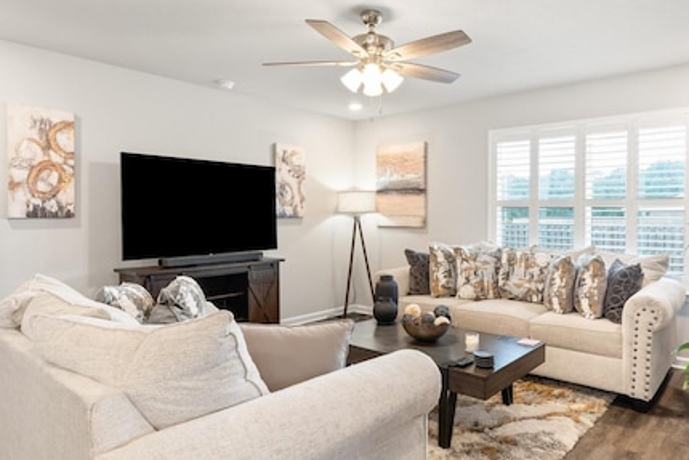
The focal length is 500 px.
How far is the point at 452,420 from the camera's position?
8.53 ft

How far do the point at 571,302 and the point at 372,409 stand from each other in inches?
106

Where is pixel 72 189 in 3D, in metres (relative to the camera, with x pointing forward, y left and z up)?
(4.20, 2.10, 0.31)

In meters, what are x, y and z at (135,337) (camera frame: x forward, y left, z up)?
(1.36, 0.53, -0.28)

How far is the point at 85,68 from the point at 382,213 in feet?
10.8

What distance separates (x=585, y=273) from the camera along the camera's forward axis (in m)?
3.52

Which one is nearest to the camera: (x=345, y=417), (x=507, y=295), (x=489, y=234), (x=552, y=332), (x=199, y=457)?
(x=199, y=457)

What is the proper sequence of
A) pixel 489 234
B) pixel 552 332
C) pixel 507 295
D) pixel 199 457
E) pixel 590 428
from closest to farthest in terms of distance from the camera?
pixel 199 457
pixel 590 428
pixel 552 332
pixel 507 295
pixel 489 234

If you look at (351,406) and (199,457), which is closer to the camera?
(199,457)

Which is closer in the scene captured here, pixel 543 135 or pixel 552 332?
pixel 552 332

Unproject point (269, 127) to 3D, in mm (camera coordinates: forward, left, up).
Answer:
(5526, 774, 1099)

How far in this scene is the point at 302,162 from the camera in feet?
18.8

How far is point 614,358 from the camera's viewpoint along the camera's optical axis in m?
3.11

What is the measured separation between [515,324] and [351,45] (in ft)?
7.34

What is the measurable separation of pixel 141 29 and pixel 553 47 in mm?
2859

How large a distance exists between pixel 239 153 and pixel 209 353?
4183 millimetres

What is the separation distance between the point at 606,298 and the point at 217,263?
130 inches

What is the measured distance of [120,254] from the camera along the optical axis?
4.51m

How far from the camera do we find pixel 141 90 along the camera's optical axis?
4.58 metres

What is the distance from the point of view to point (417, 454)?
1.76m

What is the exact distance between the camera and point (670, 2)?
8.90 feet

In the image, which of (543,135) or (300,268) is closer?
(543,135)

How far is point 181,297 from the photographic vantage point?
2410 millimetres
